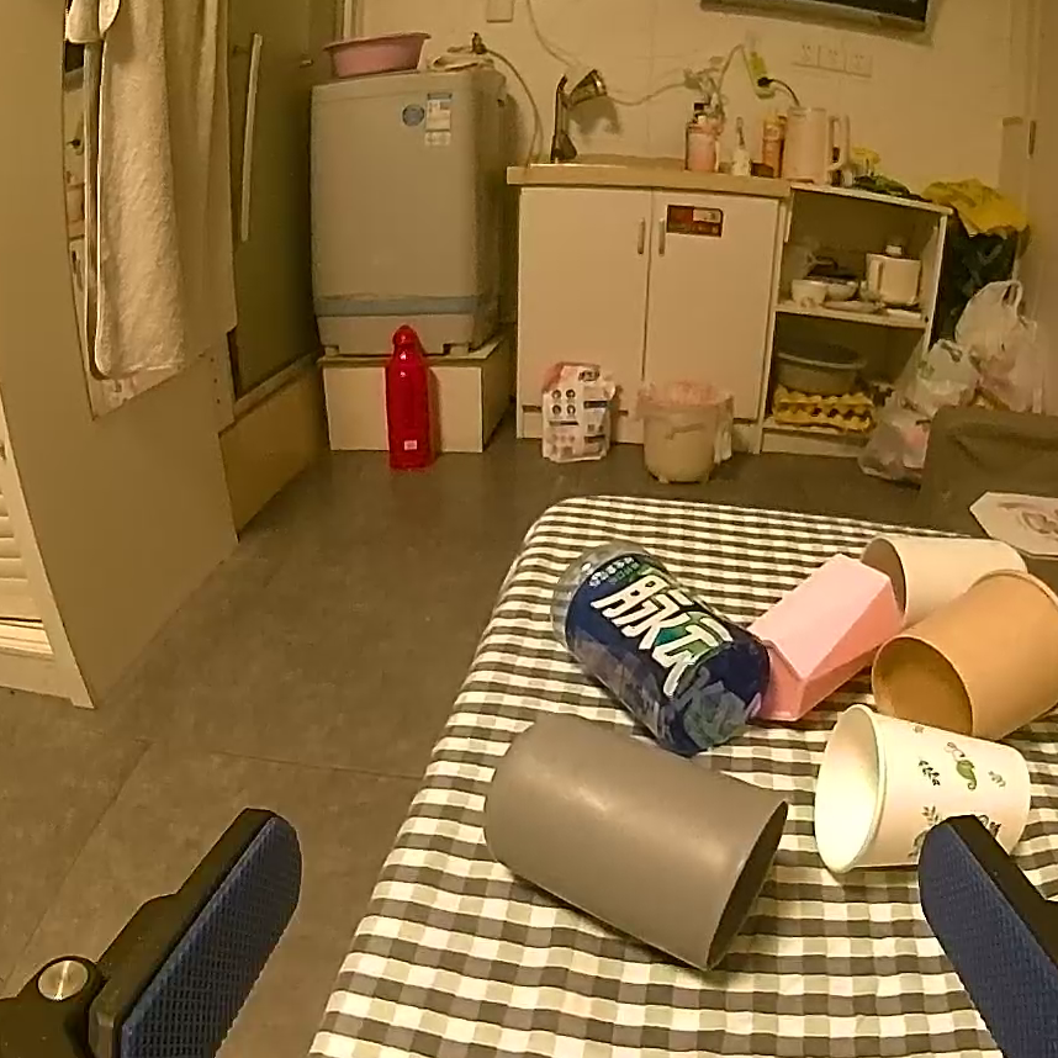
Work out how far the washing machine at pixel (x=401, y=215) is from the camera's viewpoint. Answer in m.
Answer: 1.751 m
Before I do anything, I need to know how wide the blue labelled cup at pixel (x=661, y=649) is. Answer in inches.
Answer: 2.5 in
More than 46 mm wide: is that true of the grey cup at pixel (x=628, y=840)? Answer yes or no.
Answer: Yes
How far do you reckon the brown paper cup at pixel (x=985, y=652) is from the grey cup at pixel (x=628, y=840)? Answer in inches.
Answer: 8.0 in
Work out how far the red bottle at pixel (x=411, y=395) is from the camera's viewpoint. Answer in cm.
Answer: 190.9 cm
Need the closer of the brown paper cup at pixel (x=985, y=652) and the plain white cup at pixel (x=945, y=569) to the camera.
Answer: The brown paper cup
